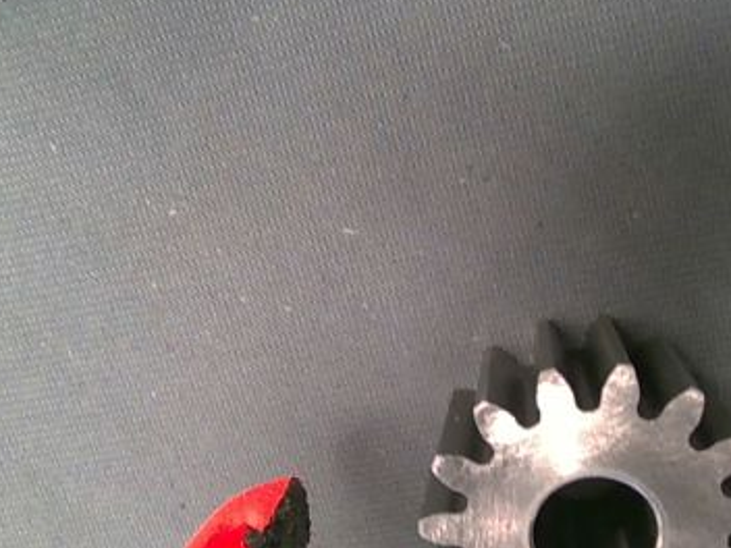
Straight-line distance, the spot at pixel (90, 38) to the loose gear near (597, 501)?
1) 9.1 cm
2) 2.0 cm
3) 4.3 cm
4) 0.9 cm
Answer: 1) 9.1 cm
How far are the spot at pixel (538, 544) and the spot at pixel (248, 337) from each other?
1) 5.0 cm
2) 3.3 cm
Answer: 1) 5.0 cm
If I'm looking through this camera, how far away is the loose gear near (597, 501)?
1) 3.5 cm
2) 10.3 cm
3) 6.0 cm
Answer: 2) 10.3 cm
